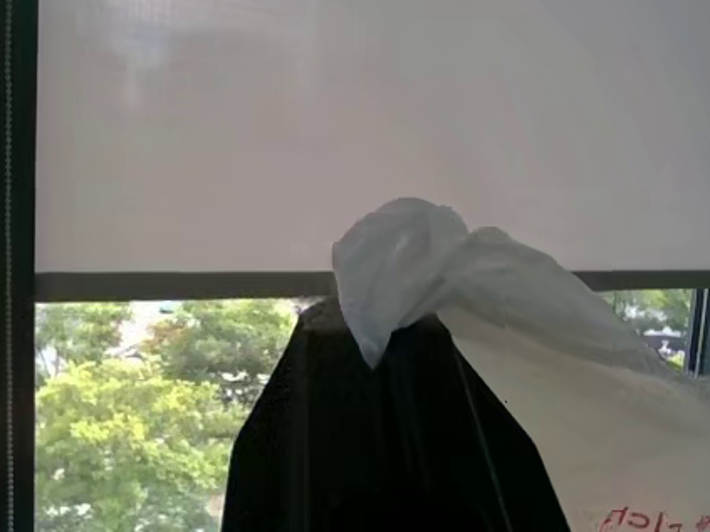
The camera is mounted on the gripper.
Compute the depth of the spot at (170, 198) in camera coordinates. approximately 26.1 inches
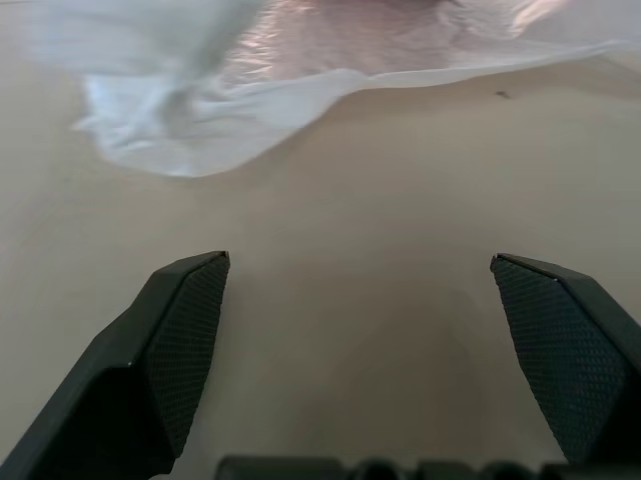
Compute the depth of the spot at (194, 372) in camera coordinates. approximately 3.0 inches
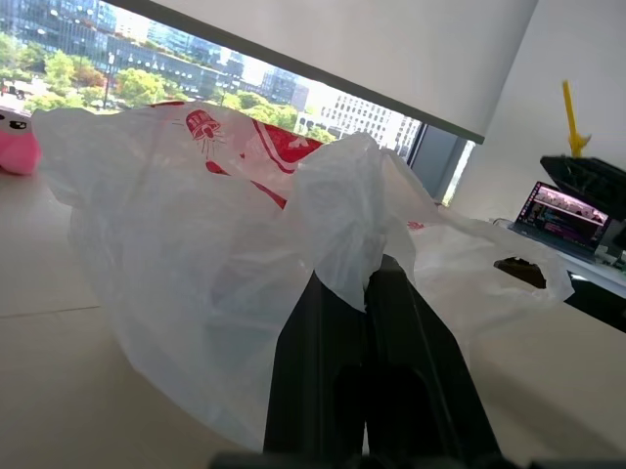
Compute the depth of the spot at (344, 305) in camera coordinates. approximately 2.7 inches
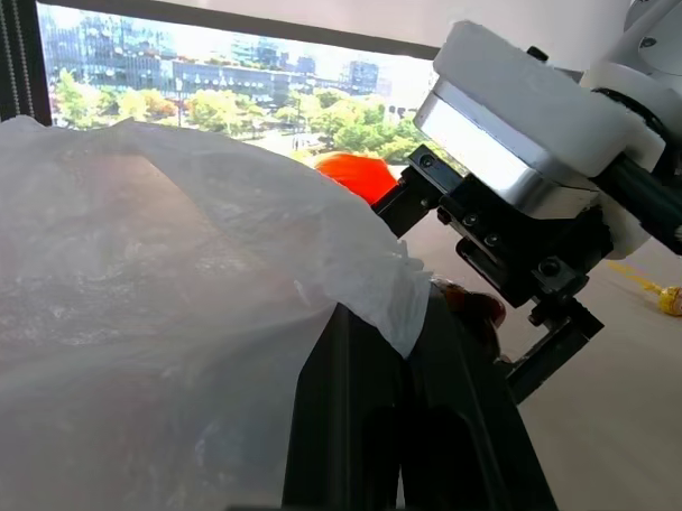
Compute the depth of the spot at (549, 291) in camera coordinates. approximately 5.5 inches
